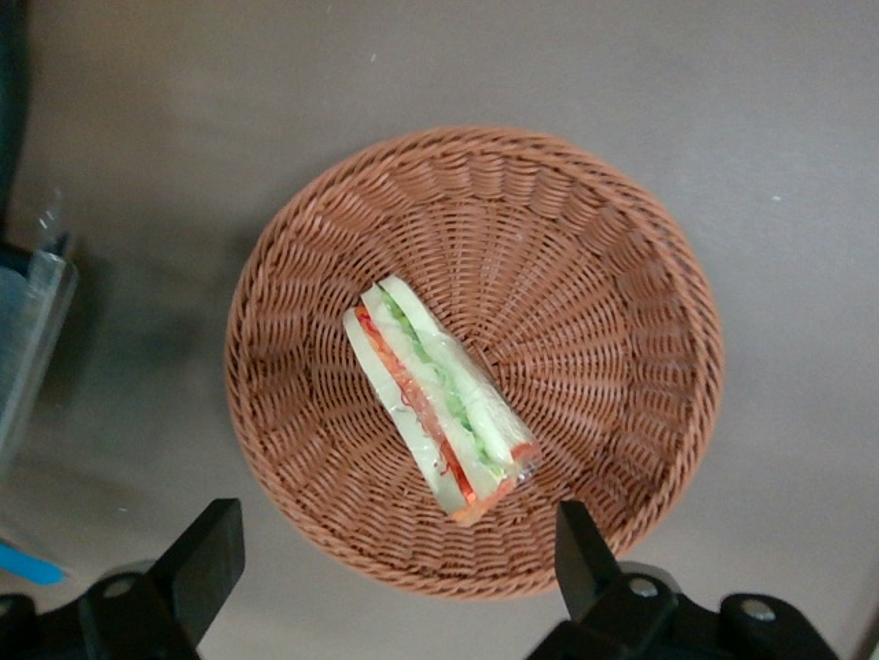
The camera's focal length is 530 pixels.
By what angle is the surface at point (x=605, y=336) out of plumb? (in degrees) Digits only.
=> 83
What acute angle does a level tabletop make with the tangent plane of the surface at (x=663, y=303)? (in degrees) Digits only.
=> 64
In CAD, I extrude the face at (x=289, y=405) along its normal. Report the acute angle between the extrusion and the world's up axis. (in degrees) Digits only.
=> 60
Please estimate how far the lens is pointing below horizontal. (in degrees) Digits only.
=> 77
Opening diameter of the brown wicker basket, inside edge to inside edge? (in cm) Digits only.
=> 27.4
